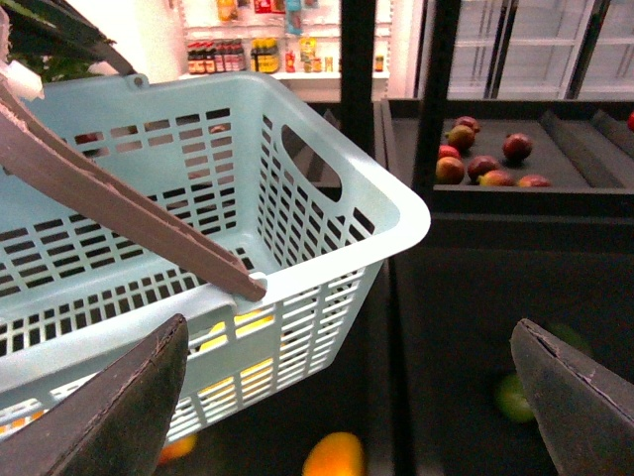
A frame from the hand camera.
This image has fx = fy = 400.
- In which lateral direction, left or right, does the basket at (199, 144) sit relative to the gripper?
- left
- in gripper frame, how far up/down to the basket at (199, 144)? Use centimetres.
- 5.1 cm down
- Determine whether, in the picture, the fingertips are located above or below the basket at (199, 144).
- below
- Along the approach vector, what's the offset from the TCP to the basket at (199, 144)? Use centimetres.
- approximately 34.4 cm
